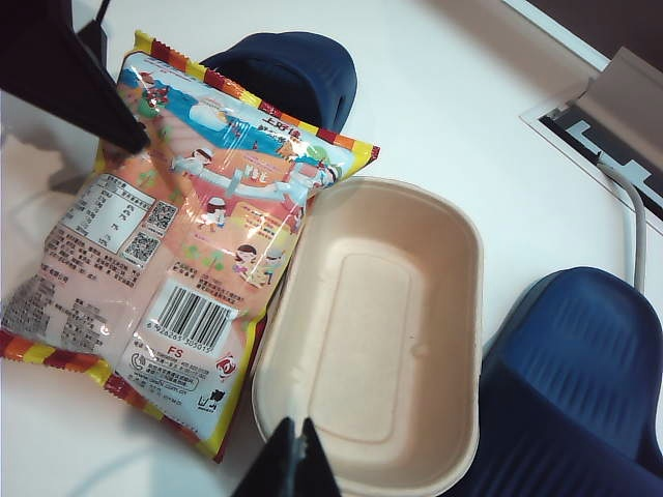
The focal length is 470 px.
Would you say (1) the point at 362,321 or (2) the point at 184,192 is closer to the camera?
(2) the point at 184,192

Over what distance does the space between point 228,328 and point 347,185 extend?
132mm

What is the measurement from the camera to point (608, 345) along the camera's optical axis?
295 millimetres

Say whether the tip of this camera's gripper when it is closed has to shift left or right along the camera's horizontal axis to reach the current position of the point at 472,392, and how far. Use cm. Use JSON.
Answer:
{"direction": "right", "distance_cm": 7.8}

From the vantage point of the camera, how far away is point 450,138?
1.395 feet

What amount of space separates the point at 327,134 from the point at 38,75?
0.14 m

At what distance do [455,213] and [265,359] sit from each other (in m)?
0.15

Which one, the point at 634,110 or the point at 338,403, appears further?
the point at 634,110

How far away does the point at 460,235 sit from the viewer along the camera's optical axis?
301 millimetres

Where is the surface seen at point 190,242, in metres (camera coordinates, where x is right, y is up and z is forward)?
(-0.067, 0.002, 0.216)

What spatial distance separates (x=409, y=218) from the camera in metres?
0.32

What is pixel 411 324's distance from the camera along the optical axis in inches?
12.16

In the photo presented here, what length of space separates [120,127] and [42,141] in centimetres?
16.9

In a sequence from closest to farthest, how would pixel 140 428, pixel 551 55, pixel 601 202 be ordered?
pixel 140 428 < pixel 601 202 < pixel 551 55

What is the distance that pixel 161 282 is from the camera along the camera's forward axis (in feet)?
0.69

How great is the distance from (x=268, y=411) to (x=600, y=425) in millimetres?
187

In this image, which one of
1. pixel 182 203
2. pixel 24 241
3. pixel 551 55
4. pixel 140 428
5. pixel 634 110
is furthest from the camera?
pixel 551 55

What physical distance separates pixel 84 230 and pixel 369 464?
0.18 meters

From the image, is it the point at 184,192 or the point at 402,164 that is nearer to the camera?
the point at 184,192

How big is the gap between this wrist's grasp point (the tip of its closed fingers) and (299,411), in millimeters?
179

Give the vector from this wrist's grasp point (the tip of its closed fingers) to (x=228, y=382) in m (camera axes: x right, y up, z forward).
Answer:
(-0.041, -0.025, 0.120)

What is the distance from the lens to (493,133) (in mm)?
440

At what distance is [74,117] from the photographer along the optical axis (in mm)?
208

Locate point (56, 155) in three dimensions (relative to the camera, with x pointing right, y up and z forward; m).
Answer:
(-0.200, 0.065, 0.336)

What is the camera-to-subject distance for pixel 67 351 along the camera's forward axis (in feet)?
0.67

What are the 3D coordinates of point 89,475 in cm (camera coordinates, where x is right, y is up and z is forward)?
(-12.3, -11.3, 23.4)

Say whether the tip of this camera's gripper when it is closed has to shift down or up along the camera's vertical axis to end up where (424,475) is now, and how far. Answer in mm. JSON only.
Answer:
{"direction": "down", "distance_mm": 70}
